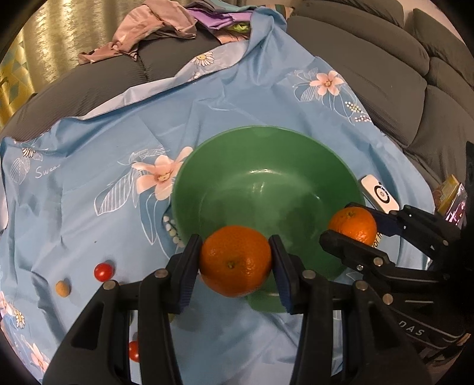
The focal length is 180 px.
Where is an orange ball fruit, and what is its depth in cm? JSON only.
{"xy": [236, 256], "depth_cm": 9.0}
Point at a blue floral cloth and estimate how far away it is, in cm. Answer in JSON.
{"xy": [89, 189], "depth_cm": 24.5}
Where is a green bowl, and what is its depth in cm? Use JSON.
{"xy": [272, 181], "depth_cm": 26.7}
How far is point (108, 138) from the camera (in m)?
0.337
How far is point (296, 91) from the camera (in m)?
0.483
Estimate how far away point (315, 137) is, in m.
0.358
